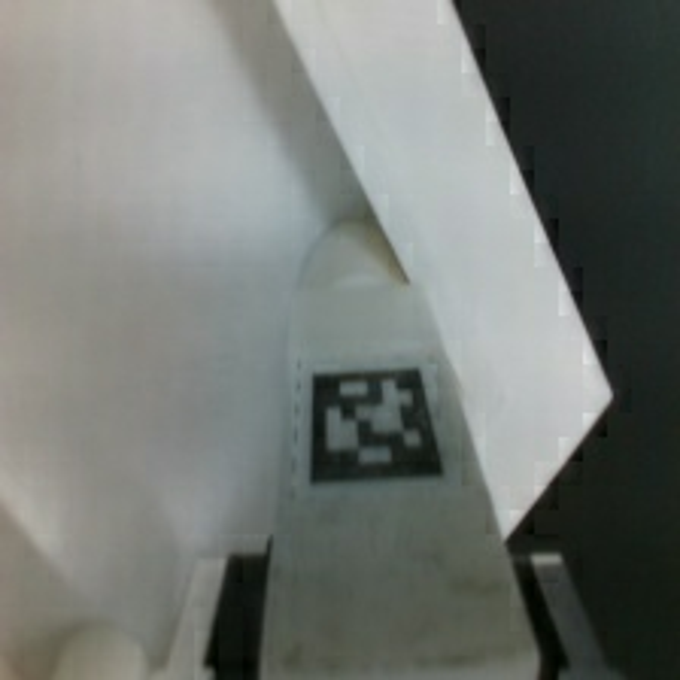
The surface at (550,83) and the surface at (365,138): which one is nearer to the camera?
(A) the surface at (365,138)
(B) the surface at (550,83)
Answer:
(A)
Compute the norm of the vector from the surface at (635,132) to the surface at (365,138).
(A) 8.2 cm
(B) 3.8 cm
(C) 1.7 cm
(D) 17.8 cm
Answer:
(A)
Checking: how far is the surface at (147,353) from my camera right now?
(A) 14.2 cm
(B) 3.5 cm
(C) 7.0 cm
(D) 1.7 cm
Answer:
(A)
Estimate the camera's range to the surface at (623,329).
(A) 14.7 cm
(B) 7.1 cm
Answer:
(A)
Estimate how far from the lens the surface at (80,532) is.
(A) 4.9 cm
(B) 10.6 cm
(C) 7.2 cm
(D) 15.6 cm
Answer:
(D)
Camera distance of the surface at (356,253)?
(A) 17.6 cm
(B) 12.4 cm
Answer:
(B)
